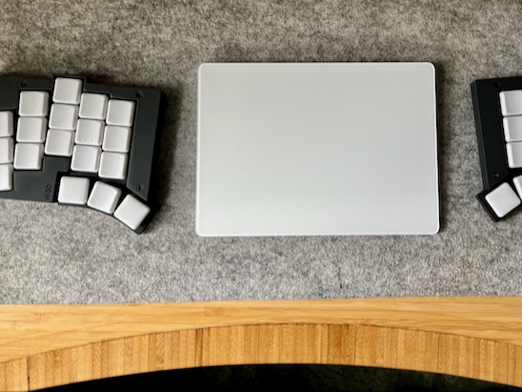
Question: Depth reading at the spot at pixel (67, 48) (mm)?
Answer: approximately 522 millimetres

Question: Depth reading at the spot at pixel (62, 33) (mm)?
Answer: approximately 523 millimetres

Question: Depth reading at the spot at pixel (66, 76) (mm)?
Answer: approximately 503 millimetres

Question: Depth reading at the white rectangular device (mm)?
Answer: approximately 508 millimetres

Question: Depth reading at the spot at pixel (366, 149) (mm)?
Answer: approximately 508 millimetres

